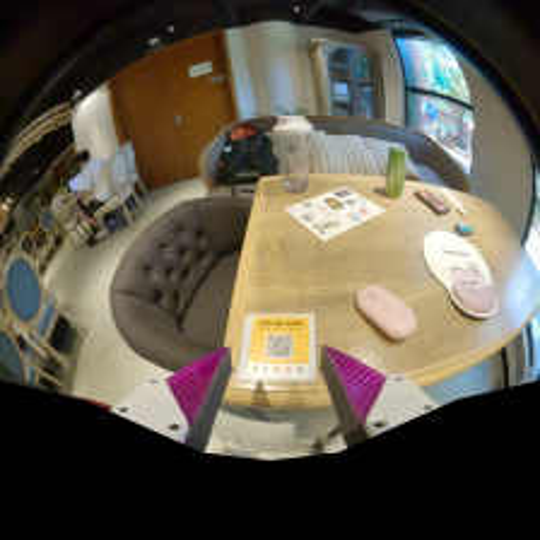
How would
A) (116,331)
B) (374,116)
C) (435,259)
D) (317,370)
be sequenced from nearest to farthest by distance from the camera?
(317,370), (435,259), (116,331), (374,116)

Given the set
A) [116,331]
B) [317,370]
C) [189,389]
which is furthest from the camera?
[116,331]

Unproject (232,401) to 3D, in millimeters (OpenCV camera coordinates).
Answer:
(-48, 166, 225)

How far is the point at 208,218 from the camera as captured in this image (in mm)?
729

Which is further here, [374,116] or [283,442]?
[374,116]

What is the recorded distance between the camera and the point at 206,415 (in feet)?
0.26

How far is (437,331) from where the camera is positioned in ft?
0.78

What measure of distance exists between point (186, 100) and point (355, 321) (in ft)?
10.84

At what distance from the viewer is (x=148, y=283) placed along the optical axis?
0.52 metres

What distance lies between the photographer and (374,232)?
16.07 inches

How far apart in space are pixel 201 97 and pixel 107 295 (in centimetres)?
273.8

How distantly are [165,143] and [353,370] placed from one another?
3498 mm

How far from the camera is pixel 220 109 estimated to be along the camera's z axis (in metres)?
2.25

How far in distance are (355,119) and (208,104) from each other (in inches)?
84.02

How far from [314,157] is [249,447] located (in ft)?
5.08

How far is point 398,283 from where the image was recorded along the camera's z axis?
1.029ft

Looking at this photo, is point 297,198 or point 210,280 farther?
point 210,280

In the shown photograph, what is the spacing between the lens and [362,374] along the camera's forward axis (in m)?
0.10

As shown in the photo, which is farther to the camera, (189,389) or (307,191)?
(307,191)

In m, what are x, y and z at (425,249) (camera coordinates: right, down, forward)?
(0.326, -0.042, 0.354)

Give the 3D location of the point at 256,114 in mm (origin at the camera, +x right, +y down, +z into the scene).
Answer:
(-188, -2135, 2322)

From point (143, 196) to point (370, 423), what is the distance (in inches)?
144.43

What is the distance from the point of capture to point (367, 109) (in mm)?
2041
